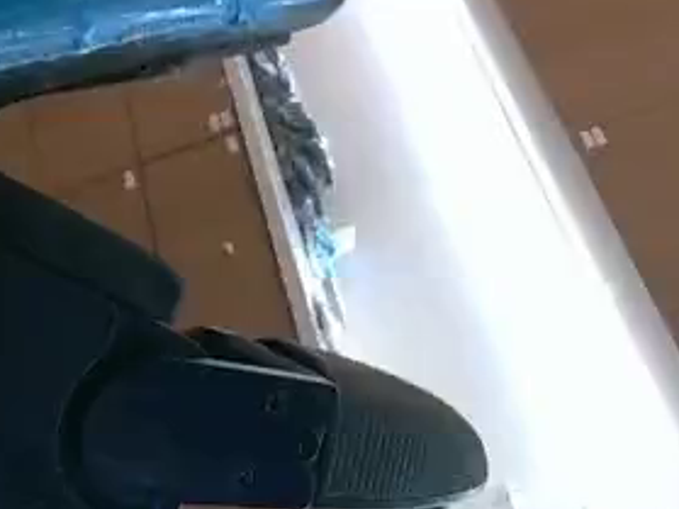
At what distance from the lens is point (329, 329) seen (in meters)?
2.246

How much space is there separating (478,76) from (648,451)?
1057 millimetres

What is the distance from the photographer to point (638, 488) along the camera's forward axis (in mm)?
1988

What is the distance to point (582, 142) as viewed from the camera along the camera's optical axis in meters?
2.229

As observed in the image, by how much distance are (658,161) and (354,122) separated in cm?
81.4

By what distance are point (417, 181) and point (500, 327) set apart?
45.3 cm

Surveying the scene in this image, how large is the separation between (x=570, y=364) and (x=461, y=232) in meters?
0.424

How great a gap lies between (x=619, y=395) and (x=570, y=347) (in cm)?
15.0

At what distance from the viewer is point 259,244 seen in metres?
2.226

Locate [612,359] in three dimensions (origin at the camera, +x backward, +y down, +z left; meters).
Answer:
(-2.106, 0.229, -0.600)

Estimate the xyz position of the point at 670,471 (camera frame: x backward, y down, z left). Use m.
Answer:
(-1.979, 0.446, -0.683)

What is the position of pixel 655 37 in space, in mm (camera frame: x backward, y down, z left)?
(-2293, -529, -773)

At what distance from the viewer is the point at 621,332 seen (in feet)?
6.984

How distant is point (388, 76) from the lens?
8.530ft

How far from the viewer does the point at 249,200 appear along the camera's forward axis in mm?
2284

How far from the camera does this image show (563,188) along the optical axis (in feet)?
7.453

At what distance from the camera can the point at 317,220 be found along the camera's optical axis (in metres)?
2.426
